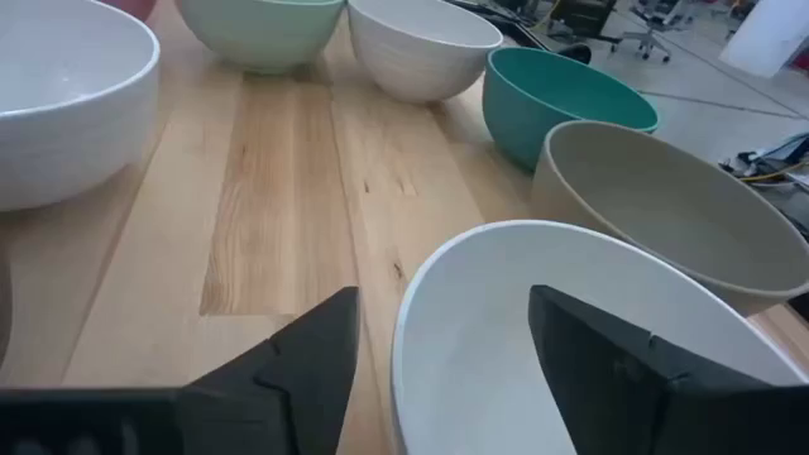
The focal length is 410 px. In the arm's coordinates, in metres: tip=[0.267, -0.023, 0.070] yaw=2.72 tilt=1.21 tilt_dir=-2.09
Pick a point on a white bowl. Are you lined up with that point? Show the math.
White bowl: pixel (80, 51)
Where the gripper would land if lowered straight down: (372, 434)
Gap right in the picture ≈ -0.204 m
Gap up in the picture ≈ 0.189 m
Picture right, in the arm's axes = (cos(yaw), sin(yaw)) = (cos(2.72), sin(2.72)) = (-0.912, 0.409)
Picture up, in the arm's axes = (-sin(yaw), cos(yaw)) = (-0.409, -0.912)
Move = gap right × picture right + gap up × picture up = -0.204 × (-0.912, 0.409) + 0.189 × (-0.409, -0.912) = (0.109, -0.256) m
Target = tip + move = (0.267, -0.023) + (0.109, -0.256) = (0.376, -0.279) m
Length of the move = √(0.109² + (-0.256)²) = 0.278 m
Lined up (within 0.02 m)? 0.278 ≥ 0.02, so no
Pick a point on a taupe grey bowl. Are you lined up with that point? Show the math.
Taupe grey bowl: pixel (622, 185)
Where the gripper would land if lowered straight down: (372, 434)
Gap right in the picture ≈ 0.158 m
Gap up in the picture ≈ 0.167 m
Picture right, in the arm's axes = (cos(yaw), sin(yaw)) = (cos(2.72), sin(2.72)) = (-0.912, 0.409)
Picture up, in the arm's axes = (-sin(yaw), cos(yaw)) = (-0.409, -0.912)
Move = gap right × picture right + gap up × picture up = 0.158 × (-0.912, 0.409) + 0.167 × (-0.409, -0.912) = (-0.212, -0.088) m
Target = tip + move = (0.267, -0.023) + (-0.212, -0.088) = (0.055, -0.111) m
Length of the move = √((-0.212)² + (-0.088)²) = 0.230 m
Lined up (within 0.02 m)? 0.230 ≥ 0.02, so no
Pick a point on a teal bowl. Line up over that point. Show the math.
Teal bowl: pixel (546, 90)
Where the gripper would land if lowered straight down: (372, 434)
Gap right in the picture ≈ 0.143 m
Gap up in the picture ≈ 0.323 m
Picture right, in the arm's axes = (cos(yaw), sin(yaw)) = (cos(2.72), sin(2.72)) = (-0.912, 0.409)
Picture up, in the arm's axes = (-sin(yaw), cos(yaw)) = (-0.409, -0.912)
Move = gap right × picture right + gap up × picture up = 0.143 × (-0.912, 0.409) + 0.323 × (-0.409, -0.912) = (-0.263, -0.236) m
Target = tip + move = (0.267, -0.023) + (-0.263, -0.236) = (0.004, -0.259) m
Length of the move = √((-0.263)² + (-0.236)²) = 0.353 m
Lined up already (within 0.02 m)? 0.353 ≥ 0.02, so no
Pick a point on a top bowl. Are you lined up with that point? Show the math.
Top bowl: pixel (422, 42)
Where the gripper would land if lowered straight down: (372, 434)
Gap right in the picture ≈ 0.007 m
Gap up in the picture ≈ 0.279 m
Picture right, in the arm's axes = (cos(yaw), sin(yaw)) = (cos(2.72), sin(2.72)) = (-0.912, 0.409)
Picture up, in the arm's axes = (-sin(yaw), cos(yaw)) = (-0.409, -0.912)
Move = gap right × picture right + gap up × picture up = 0.007 × (-0.912, 0.409) + 0.279 × (-0.409, -0.912) = (-0.120, -0.252) m
Target = tip + move = (0.267, -0.023) + (-0.120, -0.252) = (0.147, -0.275) m
Length of the move = √((-0.120)² + (-0.252)²) = 0.279 m
Lined up (within 0.02 m)? 0.279 ≥ 0.02, so no
